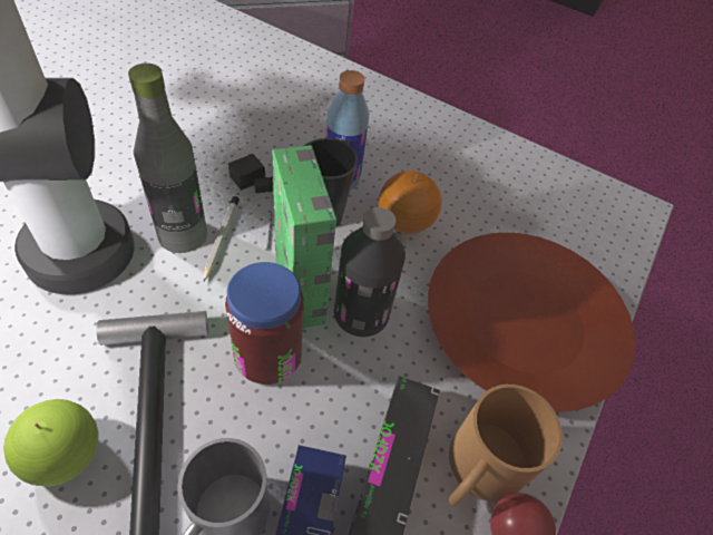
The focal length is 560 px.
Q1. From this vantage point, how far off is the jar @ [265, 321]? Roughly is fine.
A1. About 19 inches.

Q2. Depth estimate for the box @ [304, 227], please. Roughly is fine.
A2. The camera is 20 inches from the box @ [304, 227].

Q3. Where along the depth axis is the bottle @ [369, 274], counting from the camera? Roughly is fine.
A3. That's 22 inches.

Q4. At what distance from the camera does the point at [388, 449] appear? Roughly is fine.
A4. About 21 inches from the camera.

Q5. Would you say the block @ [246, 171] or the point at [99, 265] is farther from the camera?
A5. My answer is the block @ [246, 171].

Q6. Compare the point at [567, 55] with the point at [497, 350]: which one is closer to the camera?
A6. The point at [497, 350] sits closer.

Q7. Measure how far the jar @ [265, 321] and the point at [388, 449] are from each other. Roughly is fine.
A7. I get 7 inches.

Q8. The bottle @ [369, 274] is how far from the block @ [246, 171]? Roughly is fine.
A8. About 11 inches, straight-line.

